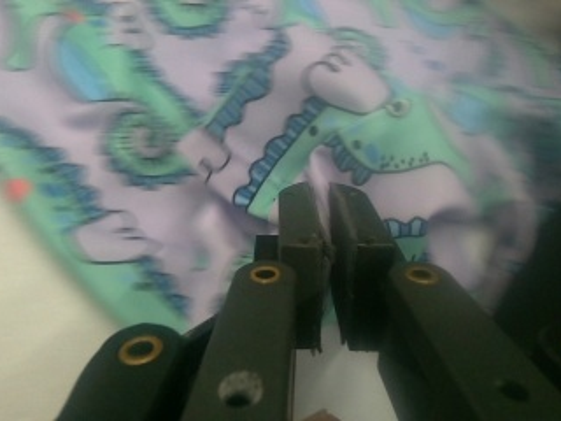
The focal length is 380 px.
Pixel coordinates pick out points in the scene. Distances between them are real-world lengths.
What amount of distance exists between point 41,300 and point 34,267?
0.011 meters

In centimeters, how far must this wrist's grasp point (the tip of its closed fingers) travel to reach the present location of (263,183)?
2.5

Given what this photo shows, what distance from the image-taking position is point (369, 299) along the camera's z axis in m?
0.080

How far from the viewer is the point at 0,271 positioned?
0.379 ft

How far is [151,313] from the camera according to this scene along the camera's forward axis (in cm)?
10.1

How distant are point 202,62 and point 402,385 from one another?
138mm

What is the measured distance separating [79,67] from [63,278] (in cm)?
8.2

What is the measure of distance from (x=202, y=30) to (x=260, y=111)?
5.3 centimetres

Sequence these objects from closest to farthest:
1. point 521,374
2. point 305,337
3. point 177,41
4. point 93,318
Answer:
1. point 521,374
2. point 305,337
3. point 93,318
4. point 177,41

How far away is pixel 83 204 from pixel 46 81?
57mm

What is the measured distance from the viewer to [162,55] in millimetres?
155

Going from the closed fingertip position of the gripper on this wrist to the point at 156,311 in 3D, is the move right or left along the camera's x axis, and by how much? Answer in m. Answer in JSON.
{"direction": "left", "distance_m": 0.043}

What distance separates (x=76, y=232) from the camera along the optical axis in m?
0.104

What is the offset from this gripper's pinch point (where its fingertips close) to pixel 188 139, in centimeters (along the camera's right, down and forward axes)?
(-4.2, -3.2, 2.0)

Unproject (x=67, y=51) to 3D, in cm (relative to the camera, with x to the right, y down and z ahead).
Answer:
(-8.2, -6.1, 14.6)

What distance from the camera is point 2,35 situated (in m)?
0.140

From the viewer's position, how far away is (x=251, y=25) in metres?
0.169

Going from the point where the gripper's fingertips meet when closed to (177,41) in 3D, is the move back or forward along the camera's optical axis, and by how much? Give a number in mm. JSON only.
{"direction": "forward", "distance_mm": 47}

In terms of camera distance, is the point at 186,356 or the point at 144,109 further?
the point at 144,109

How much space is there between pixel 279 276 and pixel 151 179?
0.067m

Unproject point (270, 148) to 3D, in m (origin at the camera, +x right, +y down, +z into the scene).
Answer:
(-0.003, -0.022, 0.134)

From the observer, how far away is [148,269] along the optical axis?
10.5 centimetres

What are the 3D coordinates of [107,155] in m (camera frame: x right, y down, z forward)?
(-0.056, -0.018, 0.123)

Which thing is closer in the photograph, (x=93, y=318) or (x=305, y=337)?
(x=305, y=337)

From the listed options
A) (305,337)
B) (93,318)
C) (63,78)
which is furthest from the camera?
(63,78)

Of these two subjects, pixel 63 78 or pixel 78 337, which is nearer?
pixel 78 337

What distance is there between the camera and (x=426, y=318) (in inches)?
2.43
